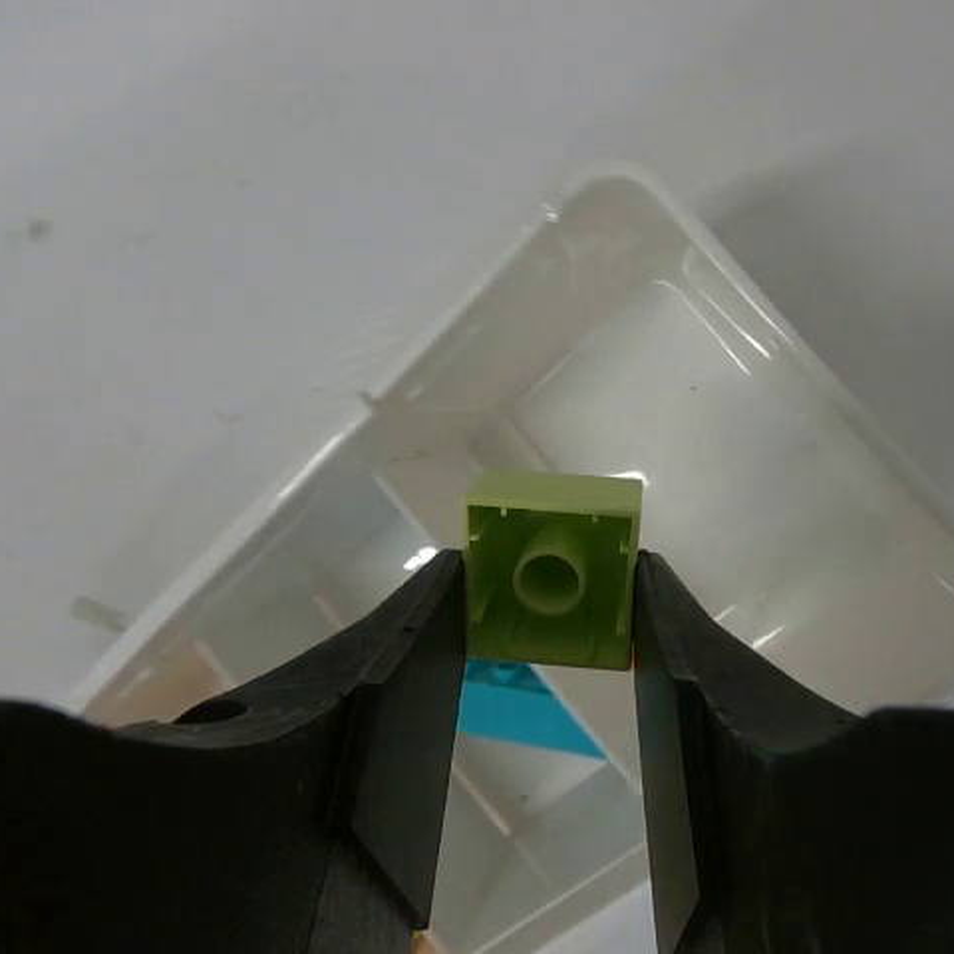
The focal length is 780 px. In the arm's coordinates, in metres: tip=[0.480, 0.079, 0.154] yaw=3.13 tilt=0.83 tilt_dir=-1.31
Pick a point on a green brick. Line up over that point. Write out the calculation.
Green brick: pixel (551, 537)
Where the gripper would land: (549, 571)
Gap right in the picture: about 0.004 m
Gap up in the picture: about 0.008 m
Picture right, in the arm's axes = (cos(yaw), sin(yaw)) = (cos(3.13), sin(3.13)) = (-1.000, 0.012)
Picture up, in the arm's axes = (-sin(yaw), cos(yaw)) = (-0.012, -1.000)
Move = gap right * picture right + gap up * picture up = 0.004 * (-1.000, 0.012) + 0.008 * (-0.012, -1.000) = (-0.004, -0.008) m
Target = tip + move = (0.480, 0.079) + (-0.004, -0.008) = (0.476, 0.071) m
Length of the move = sqrt((-0.004)^2 + (-0.008)^2) = 0.009 m
Lined up before the move (within 0.02 m)? 0.009 < 0.02, so yes
